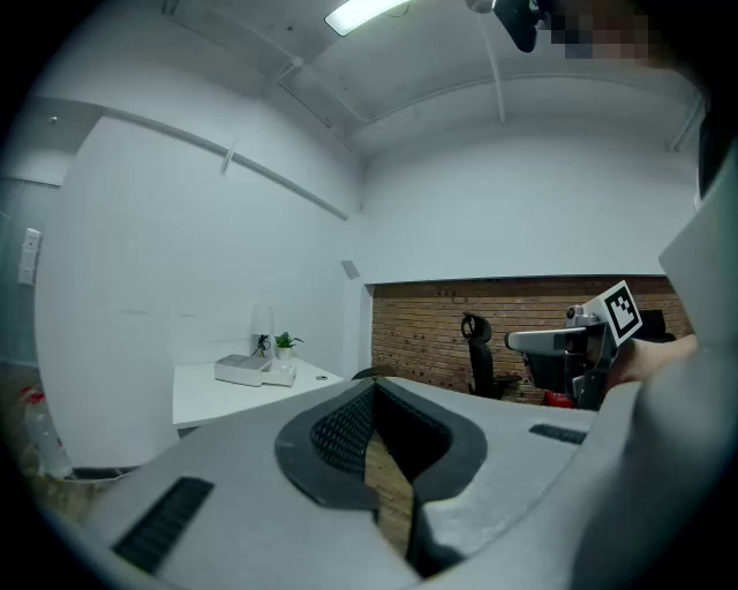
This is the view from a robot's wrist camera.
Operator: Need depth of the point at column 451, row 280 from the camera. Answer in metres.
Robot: 1.435 metres.
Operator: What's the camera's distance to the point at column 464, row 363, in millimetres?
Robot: 1364 millimetres.
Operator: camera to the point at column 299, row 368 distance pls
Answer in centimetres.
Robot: 103.4 centimetres.
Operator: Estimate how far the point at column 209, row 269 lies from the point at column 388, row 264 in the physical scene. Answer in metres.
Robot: 1.465 metres.
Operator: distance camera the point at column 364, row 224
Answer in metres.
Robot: 1.915 metres.
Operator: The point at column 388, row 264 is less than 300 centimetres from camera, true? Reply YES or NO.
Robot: YES.
